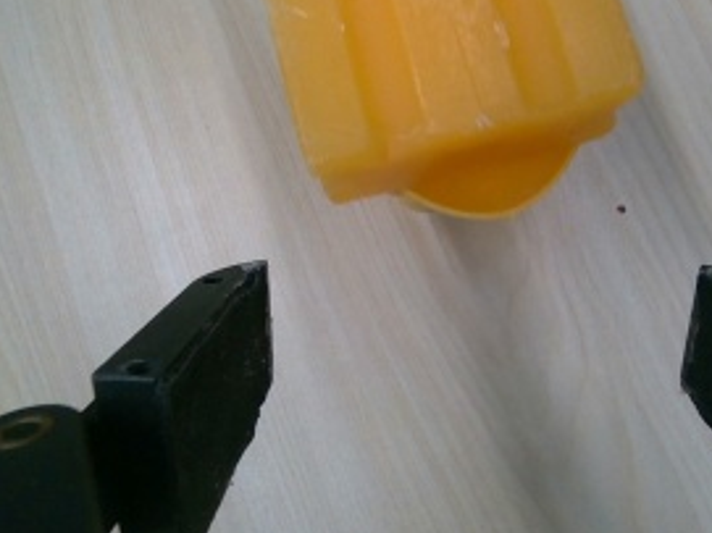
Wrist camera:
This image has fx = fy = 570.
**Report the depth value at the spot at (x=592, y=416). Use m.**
approx. 0.174m

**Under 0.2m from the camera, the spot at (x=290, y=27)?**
yes

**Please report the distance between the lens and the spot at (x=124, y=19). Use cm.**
approx. 22.4cm

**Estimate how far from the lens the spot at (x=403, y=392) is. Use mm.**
approx. 186mm

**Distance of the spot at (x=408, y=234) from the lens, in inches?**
approx. 7.6in

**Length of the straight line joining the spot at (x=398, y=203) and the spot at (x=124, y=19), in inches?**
approx. 5.0in

